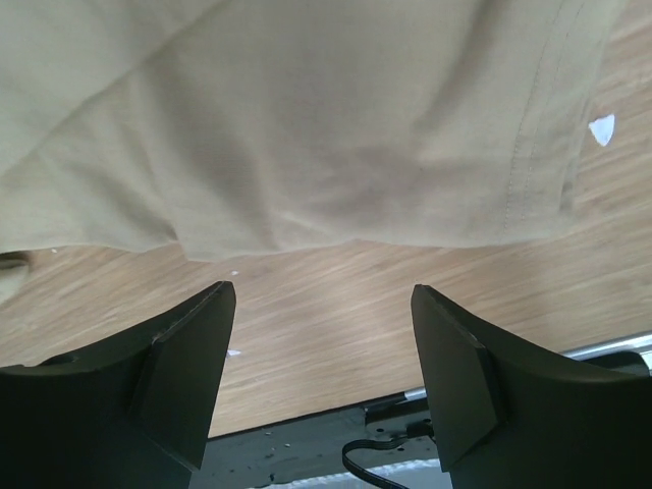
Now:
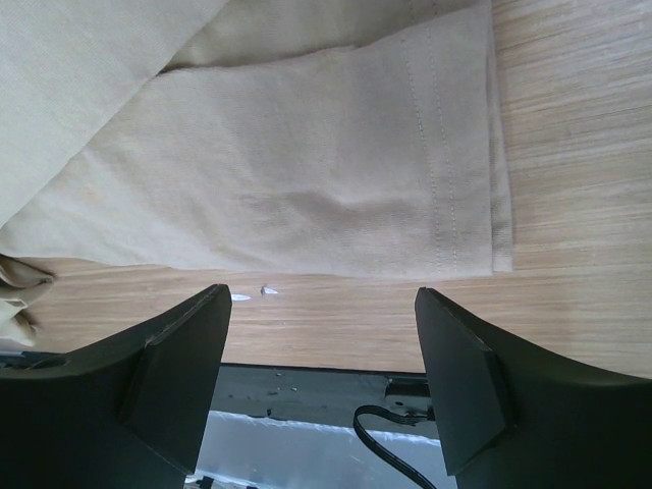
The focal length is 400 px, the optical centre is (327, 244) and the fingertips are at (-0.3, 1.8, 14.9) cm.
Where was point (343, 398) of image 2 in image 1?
[333, 441]
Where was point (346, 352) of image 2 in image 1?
[320, 393]
